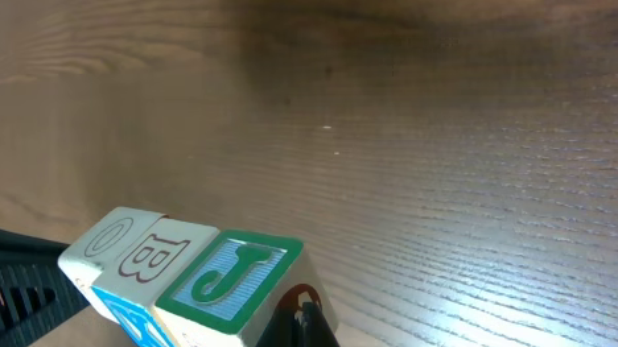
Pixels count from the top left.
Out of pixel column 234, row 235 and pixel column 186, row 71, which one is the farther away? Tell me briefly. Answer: Probably pixel column 186, row 71.
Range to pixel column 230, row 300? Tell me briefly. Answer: Depth: 9.3 cm.
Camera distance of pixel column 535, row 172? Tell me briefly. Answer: Estimated at 19.6 cm.
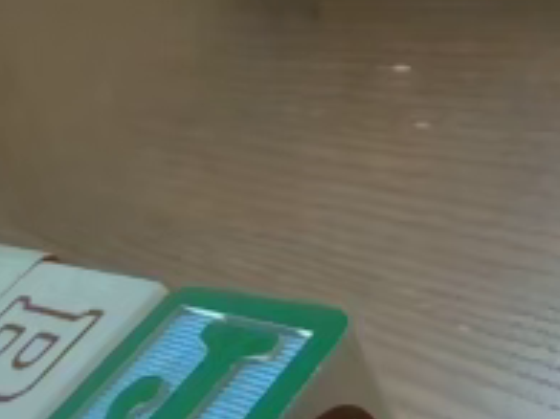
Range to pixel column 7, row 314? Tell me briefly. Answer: Depth: 12.7 cm.
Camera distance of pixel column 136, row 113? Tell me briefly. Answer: Estimated at 34.9 cm.
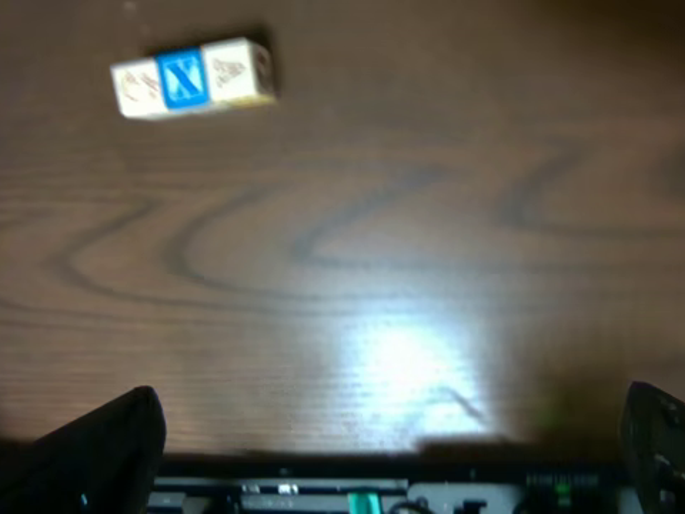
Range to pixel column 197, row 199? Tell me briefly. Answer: Depth: 32.6 cm.
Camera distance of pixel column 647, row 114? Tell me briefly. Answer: Estimated at 24.4 cm.
